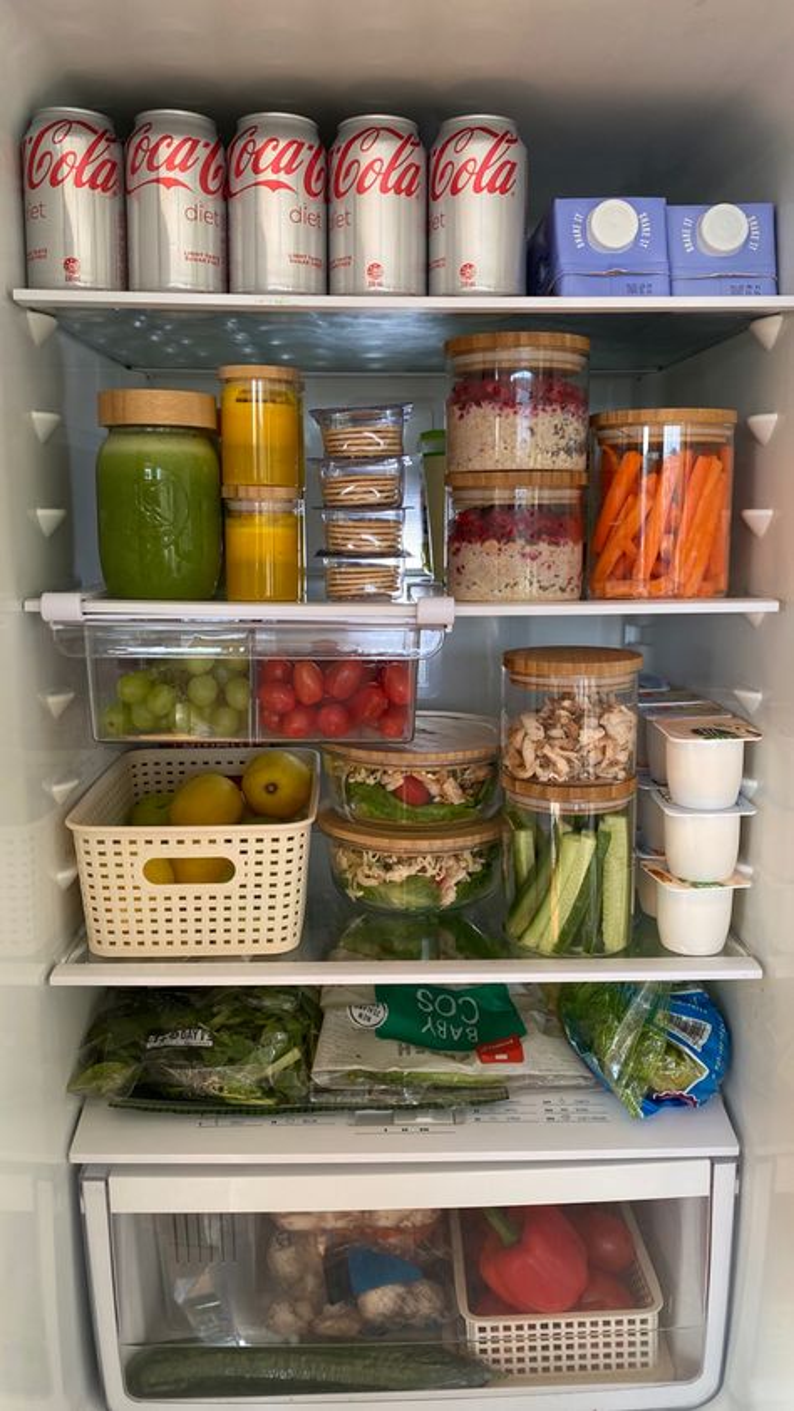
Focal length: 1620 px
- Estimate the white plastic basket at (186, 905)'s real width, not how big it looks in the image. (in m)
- roughly 0.186 metres
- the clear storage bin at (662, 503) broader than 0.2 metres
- No.
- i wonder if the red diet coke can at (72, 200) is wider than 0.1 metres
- No.
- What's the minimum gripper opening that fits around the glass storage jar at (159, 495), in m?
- It measures about 0.087 metres.
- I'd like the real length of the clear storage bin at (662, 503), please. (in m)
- Approximately 0.138 metres.
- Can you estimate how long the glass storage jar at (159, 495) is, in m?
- It's 0.149 metres long.
